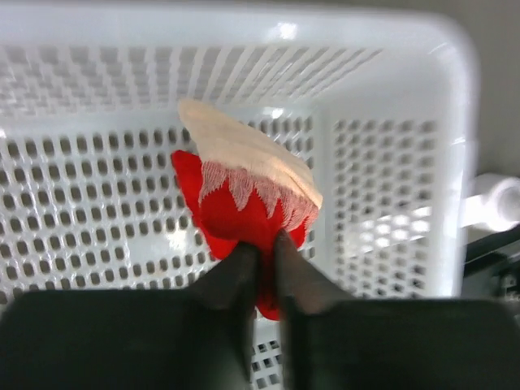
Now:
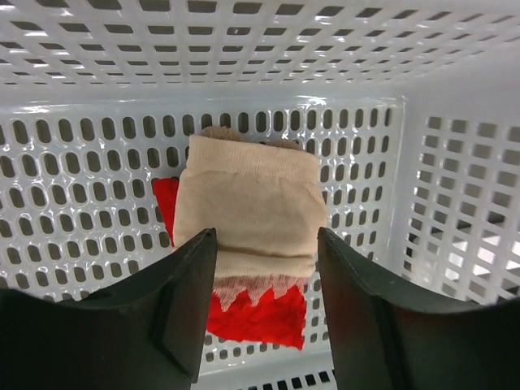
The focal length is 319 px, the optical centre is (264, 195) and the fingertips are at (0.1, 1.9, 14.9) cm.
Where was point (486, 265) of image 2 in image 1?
[385, 235]
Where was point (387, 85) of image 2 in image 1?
[306, 98]
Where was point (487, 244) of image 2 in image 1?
[384, 217]
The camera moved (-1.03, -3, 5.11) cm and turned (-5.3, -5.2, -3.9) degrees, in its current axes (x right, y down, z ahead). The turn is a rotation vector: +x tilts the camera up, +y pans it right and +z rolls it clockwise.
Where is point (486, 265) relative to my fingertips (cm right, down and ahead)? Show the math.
In image 1: (385, 235)
Lens distortion: small
Corrected for the turn = (385, 235) rotated by (5.3, 5.2, 3.9) degrees = (416, 216)
Shift in x = 416 − 486 = -70 px
Pixels from centre = 416 − 264 = 152 px
Depth = (focal length × move right − pixels from centre × move ahead) / shift = (319 × (-1.03) − 152 × 5.11) / (-70) = (-328.57 − 776.72) / (-70) = -1105.29 / (-70) = 15.8 cm
Right of the camera ≈ 11.2 cm
Down from the camera ≈ 3.5 cm
Offset = (right, down, depth) − fingertips = (11.2, 3.5, 15.8) − (0.1, 1.9, 14.9) = (11.1, 1.6, 0.9) cm
If I closed now, would that point be between the fingertips? no
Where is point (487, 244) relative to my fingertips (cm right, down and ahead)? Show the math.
In image 1: (384, 217)
Lens distortion: small
Corrected for the turn = (384, 217) rotated by (5.3, 5.2, 3.9) degrees = (417, 197)
Shift in x = 417 − 487 = -70 px
Pixels from centre = 417 − 264 = 153 px
Depth = (focal length × move right − pixels from centre × move ahead) / shift = (319 × (-1.03) − 153 × 5.11) / (-70) = (-328.57 − 781.83) / (-70) = -1110.4 / (-70) = 15.9 cm
Right of the camera ≈ 11.3 cm
Down from the camera ≈ 2.5 cm
Offset = (right, down, depth) − fingertips = (11.3, 2.5, 15.9) − (0.1, 1.9, 14.9) = (11.2, 0.6, 1.0) cm
If I closed now, would that point be between the fingertips? no
